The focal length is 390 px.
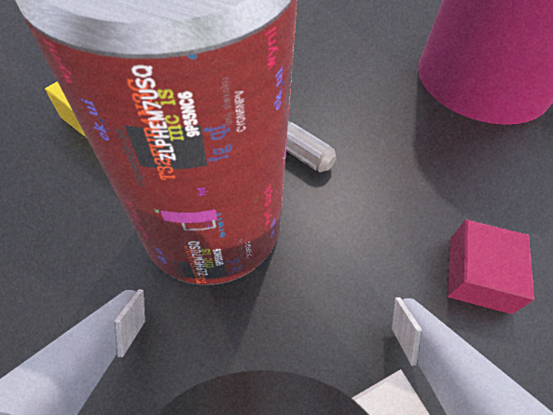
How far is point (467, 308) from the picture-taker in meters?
0.173

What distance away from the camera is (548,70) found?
8.16 inches

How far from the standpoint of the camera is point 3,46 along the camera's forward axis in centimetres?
26.7

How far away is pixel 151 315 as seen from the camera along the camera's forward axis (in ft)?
0.547

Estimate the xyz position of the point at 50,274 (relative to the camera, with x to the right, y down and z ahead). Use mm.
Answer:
(-101, 30, 176)

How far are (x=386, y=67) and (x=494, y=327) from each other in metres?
0.178

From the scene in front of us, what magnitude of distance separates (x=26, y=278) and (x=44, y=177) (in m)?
0.058

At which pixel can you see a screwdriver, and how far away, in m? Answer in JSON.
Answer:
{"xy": [310, 148], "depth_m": 0.204}

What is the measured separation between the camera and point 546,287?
0.589ft

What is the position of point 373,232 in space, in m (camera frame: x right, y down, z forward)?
(0.048, 0.012, 0.193)

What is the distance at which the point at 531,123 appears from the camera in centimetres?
24.0

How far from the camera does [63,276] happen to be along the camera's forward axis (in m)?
0.176

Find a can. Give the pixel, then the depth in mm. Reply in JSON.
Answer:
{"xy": [180, 109], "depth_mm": 89}

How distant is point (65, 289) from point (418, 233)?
16.6 centimetres

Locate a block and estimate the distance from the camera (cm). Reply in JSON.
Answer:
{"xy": [490, 267], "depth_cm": 16.4}

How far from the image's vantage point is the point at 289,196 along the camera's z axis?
0.204 metres
